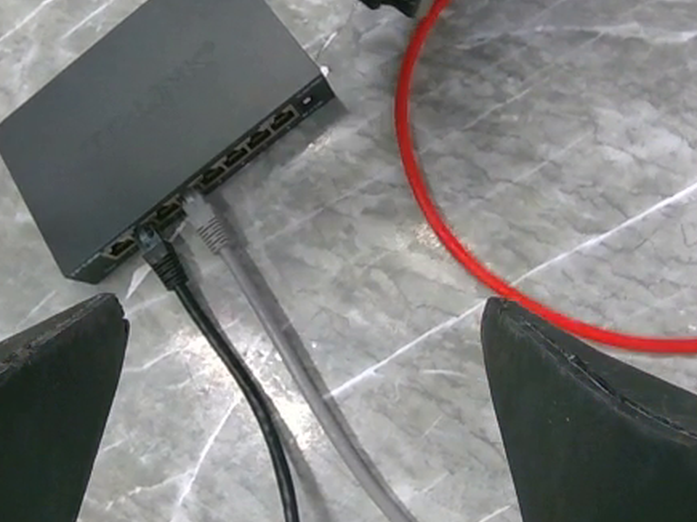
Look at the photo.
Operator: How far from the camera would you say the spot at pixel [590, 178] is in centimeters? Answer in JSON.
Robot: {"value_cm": 28}
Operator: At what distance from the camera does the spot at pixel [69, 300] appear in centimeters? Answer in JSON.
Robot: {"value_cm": 33}
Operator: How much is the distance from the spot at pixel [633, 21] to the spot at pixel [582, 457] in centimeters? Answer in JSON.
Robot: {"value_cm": 25}
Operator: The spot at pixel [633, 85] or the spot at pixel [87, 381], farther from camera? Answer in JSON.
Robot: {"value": "spot at pixel [633, 85]"}
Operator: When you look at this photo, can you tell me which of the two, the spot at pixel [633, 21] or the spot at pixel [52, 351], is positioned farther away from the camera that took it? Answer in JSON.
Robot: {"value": "spot at pixel [633, 21]"}
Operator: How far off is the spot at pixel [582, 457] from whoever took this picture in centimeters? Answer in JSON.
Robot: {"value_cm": 9}
